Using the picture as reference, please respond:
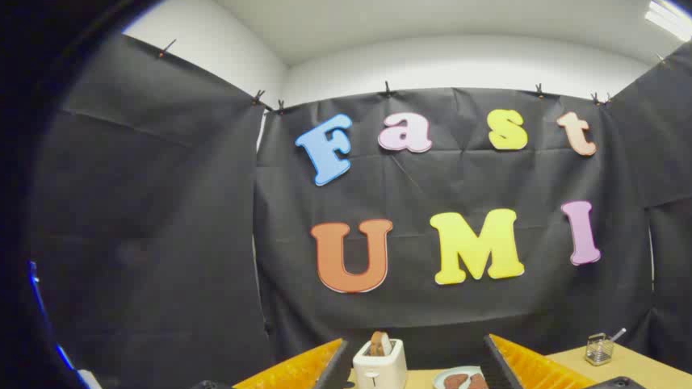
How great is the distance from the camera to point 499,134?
1061 millimetres

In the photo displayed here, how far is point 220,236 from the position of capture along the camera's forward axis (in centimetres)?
93.6

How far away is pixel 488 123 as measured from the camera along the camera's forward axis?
1097 millimetres

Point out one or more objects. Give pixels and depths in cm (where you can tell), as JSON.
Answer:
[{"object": "small wire basket", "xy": [599, 349]}, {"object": "white toaster", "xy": [379, 370], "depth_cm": 53.6}]

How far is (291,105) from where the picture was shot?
152.2 centimetres

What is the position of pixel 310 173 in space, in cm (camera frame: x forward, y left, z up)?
(120.2, 16.4, 11.4)

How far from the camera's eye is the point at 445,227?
940 mm

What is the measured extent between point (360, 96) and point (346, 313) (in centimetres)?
119.2

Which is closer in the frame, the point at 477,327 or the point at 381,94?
the point at 477,327

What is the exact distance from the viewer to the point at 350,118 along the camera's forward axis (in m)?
1.290

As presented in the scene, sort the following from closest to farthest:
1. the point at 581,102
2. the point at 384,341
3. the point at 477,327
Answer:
1. the point at 384,341
2. the point at 477,327
3. the point at 581,102

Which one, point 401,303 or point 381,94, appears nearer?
point 401,303

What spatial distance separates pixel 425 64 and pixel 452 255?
1.368m

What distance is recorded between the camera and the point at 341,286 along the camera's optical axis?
93.4 cm

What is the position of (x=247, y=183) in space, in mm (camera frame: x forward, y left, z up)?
(1133, 443, 71)

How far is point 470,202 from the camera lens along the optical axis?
0.965m

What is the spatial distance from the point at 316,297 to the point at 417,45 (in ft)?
6.332

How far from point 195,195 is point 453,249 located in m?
1.013
